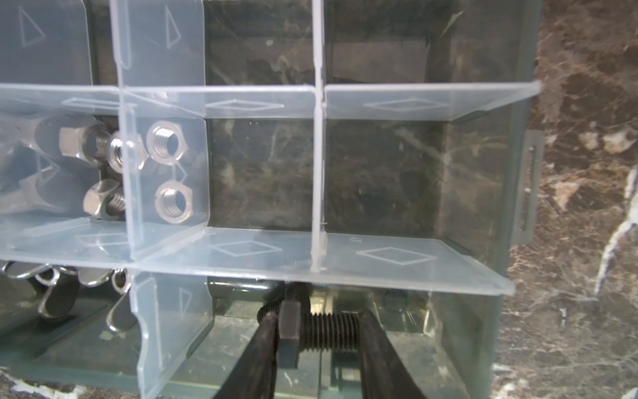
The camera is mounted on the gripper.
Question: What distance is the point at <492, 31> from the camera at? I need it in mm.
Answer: That's 122 mm.

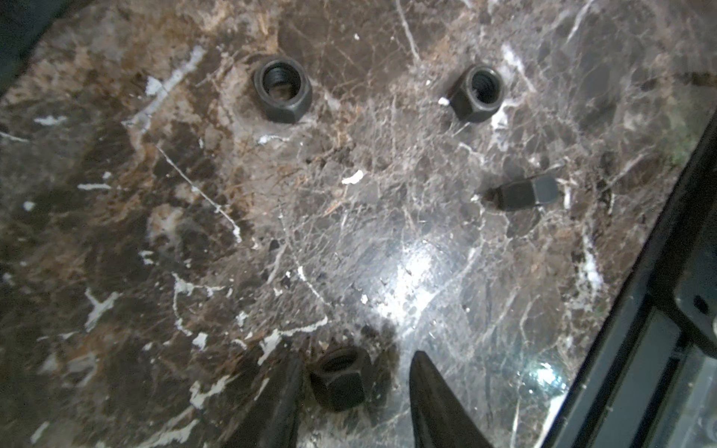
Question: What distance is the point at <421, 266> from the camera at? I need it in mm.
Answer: That's 114 mm.

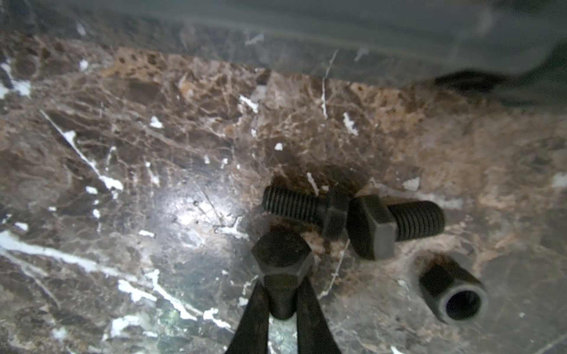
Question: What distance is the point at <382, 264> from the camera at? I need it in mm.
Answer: That's 94 mm.

